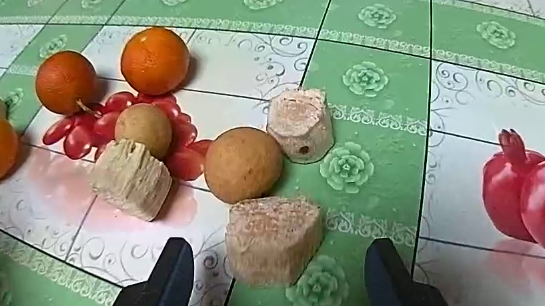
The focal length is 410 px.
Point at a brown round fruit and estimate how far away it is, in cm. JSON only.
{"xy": [244, 160], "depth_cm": 13.7}
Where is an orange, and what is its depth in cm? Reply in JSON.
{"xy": [155, 58], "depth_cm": 17.6}
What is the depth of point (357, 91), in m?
0.181
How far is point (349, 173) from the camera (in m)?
0.156
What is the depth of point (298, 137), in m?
0.146
